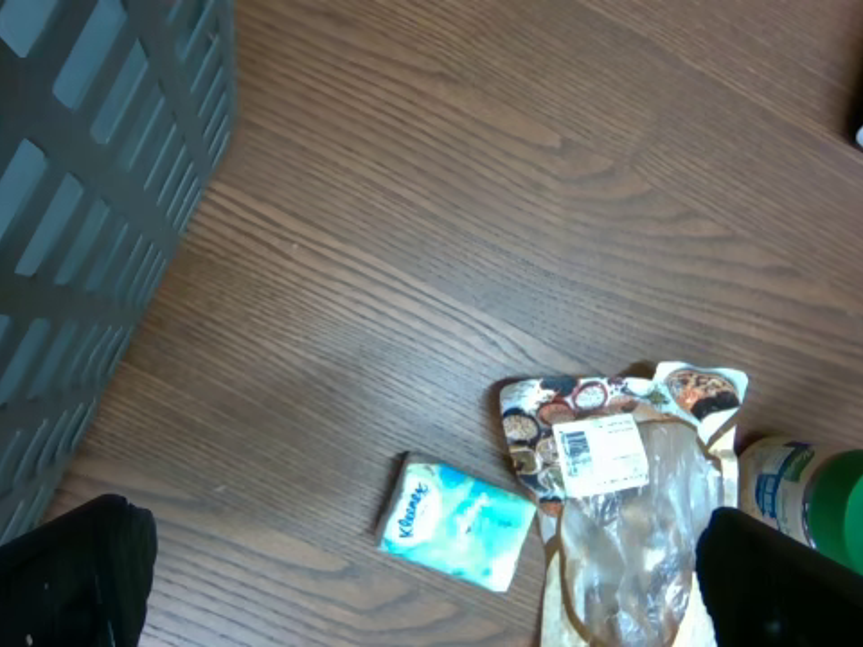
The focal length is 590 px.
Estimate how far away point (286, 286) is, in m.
0.331
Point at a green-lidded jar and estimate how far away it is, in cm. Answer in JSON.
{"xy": [858, 502], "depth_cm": 28.8}
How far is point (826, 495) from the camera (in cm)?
29.8
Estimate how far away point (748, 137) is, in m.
0.389
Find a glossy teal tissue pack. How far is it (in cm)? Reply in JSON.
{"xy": [455, 522], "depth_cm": 30.9}
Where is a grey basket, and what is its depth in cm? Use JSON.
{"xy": [40, 110], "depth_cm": 12.5}
